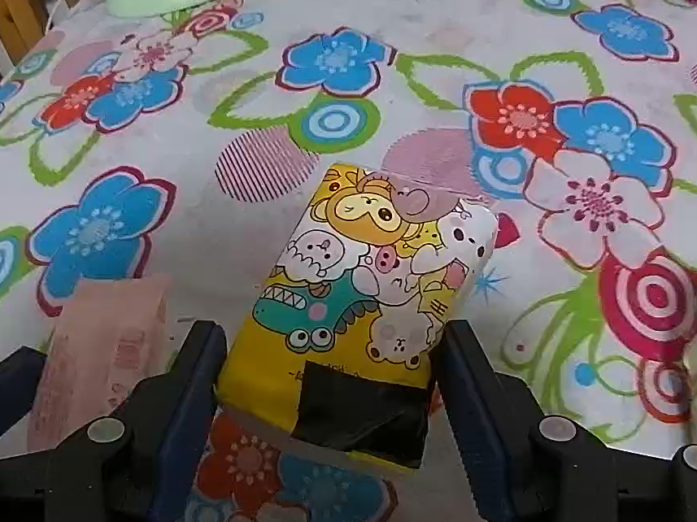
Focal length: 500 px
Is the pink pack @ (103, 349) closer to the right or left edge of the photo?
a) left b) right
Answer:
a)
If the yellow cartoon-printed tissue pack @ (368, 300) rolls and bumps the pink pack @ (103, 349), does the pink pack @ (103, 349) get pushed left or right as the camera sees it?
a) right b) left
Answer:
b)
